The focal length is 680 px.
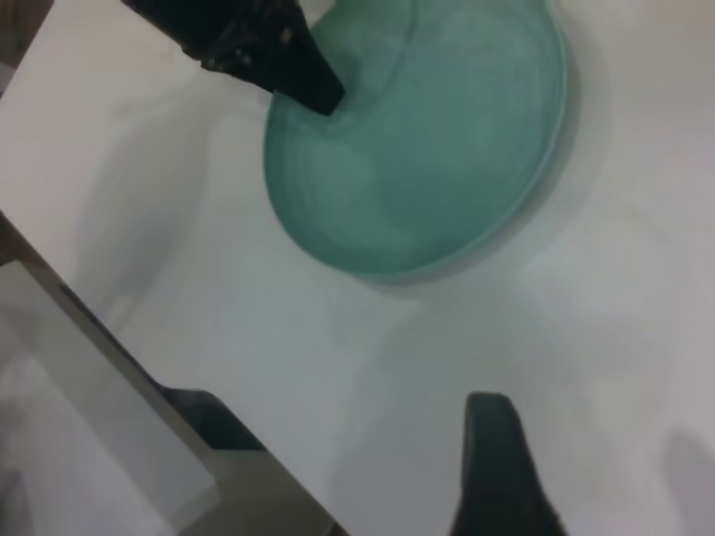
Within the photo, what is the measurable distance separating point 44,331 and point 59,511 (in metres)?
0.284

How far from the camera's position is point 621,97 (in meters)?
0.352

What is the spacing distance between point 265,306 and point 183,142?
16.6 cm

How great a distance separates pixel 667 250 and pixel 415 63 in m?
0.188

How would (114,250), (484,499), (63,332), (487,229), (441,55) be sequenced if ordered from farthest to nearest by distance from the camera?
(63,332), (114,250), (441,55), (487,229), (484,499)

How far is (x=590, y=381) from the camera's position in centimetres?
32.7

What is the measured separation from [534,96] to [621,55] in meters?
0.047

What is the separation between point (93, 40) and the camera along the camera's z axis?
2.066ft

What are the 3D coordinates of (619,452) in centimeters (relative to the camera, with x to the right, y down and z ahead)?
(12.2, 8.2, 31.3)

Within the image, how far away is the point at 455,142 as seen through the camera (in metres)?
0.391

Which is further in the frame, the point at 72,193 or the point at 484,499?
the point at 72,193

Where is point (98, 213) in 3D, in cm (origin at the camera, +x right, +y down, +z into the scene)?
(-20.8, -4.9, 56.3)

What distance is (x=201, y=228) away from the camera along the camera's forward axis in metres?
0.494

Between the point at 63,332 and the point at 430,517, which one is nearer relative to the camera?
the point at 430,517

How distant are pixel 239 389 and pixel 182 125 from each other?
0.724ft

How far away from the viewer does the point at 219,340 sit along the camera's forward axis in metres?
0.458

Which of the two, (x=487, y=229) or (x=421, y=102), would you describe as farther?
(x=421, y=102)

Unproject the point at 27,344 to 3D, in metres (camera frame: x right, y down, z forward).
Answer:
(-0.518, 0.113, 1.096)

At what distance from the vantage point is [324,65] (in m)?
0.415

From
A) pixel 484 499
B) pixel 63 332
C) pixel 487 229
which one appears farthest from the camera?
pixel 63 332

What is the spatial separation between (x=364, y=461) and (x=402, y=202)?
15.0 centimetres

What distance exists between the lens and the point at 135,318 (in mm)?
508

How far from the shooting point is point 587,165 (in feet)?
1.157
